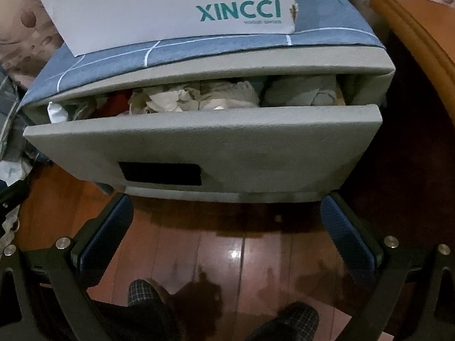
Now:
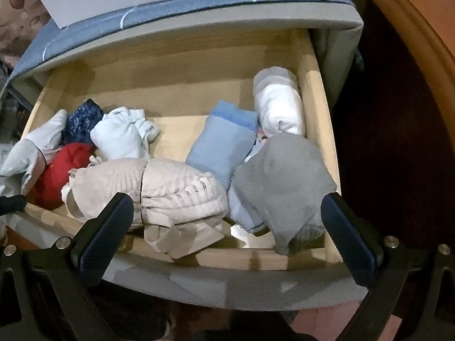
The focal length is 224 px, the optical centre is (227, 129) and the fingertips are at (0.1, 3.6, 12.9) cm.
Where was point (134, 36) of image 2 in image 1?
[160, 76]
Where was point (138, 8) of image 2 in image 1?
[163, 43]
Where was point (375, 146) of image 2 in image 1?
[398, 181]
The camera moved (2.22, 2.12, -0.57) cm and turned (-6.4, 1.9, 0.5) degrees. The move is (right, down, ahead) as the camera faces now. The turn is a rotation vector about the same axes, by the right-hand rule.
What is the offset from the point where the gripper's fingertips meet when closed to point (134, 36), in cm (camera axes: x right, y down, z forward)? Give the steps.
Same point in image 1: (160, 76)
Lens distortion: too large to triangulate
Depth by eye ≈ 18.1 cm
Right of the camera ≈ -8.6 cm
Down from the camera ≈ -8.6 cm
Offset = (right, down, depth) − fingertips = (-8.6, -8.6, 18.1) − (0.1, 3.6, 12.9) = (-8.7, -12.2, 5.2) cm
Between the fingers? no
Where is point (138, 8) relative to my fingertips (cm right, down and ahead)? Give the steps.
Same point in image 1: (163, 43)
Lens distortion: too large to triangulate
Depth by eye ≈ 19.2 cm
Right of the camera ≈ -9.1 cm
Down from the camera ≈ -12.4 cm
Offset = (right, down, depth) − fingertips = (-9.1, -12.4, 19.2) − (0.1, 3.6, 12.9) = (-9.2, -16.0, 6.3) cm
Between the fingers? no
